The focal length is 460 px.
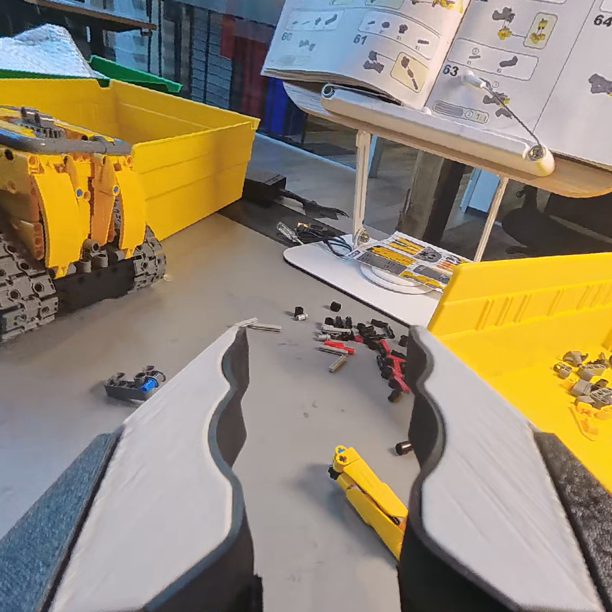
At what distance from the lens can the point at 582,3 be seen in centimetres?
37.6

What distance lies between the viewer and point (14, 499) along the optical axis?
21.1 cm

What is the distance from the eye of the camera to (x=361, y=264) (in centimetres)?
53.3

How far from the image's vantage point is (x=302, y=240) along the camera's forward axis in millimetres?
576

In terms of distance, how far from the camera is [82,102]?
0.64 meters

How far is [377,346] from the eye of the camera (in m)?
0.38

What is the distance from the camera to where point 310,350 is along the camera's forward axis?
367 mm

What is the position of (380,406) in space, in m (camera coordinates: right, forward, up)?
(0.056, 0.316, -0.075)

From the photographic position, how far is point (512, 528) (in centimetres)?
6.6

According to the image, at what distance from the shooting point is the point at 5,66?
0.68 meters

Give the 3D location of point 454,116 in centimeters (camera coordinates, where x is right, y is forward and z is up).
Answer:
(12.8, 40.5, 15.1)
